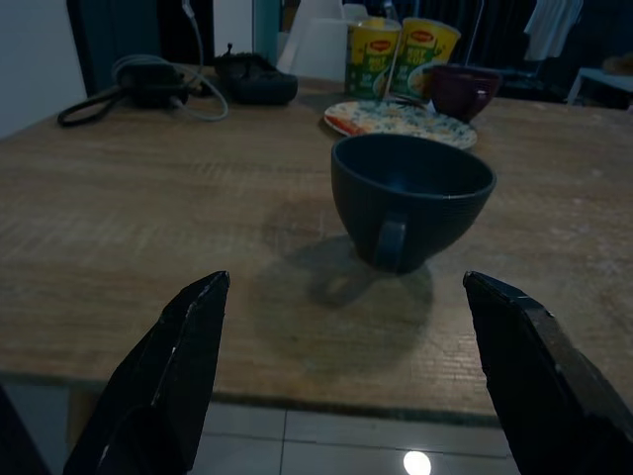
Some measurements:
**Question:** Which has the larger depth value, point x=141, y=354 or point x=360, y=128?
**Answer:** point x=360, y=128

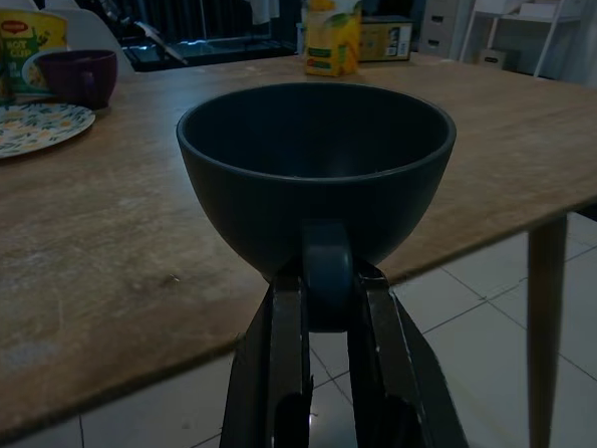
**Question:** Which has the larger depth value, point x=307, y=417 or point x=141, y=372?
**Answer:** point x=141, y=372

